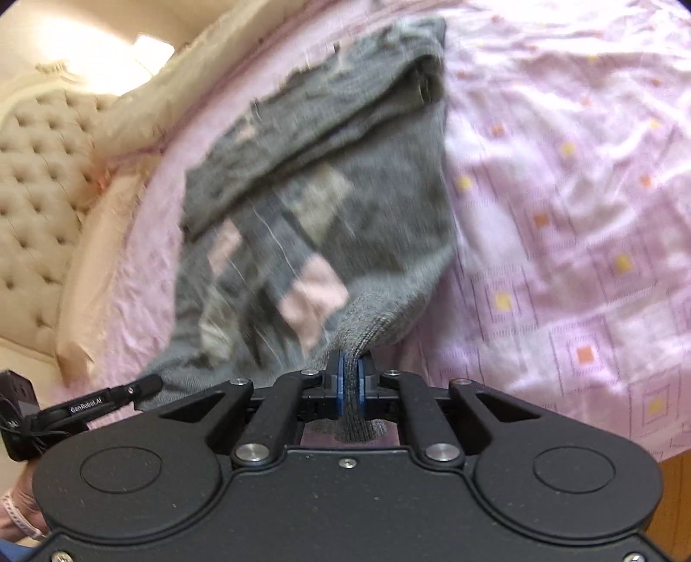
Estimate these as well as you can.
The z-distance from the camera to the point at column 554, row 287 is 16.1 cm.
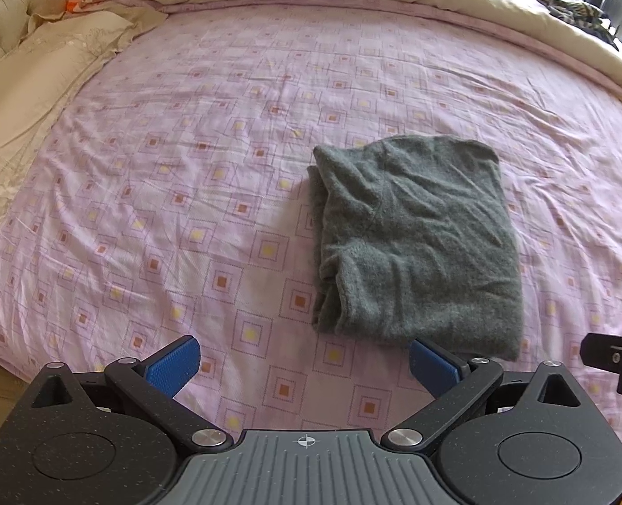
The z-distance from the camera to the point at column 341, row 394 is 28.2 cm.
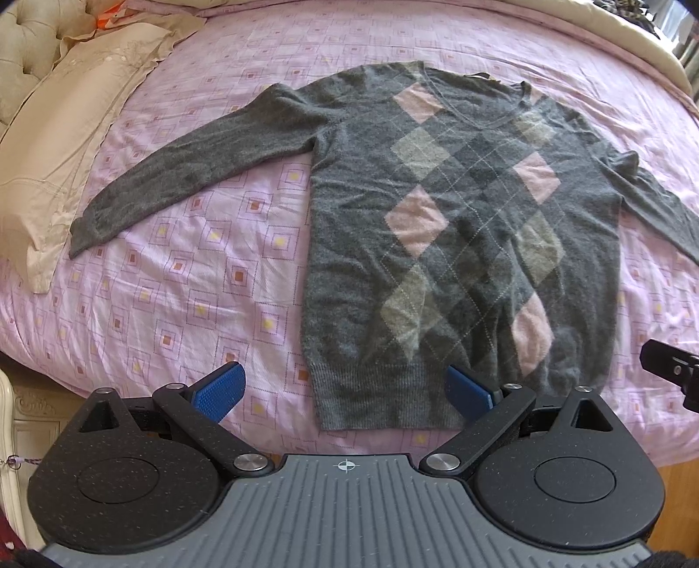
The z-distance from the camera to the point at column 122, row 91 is 47.7 cm.
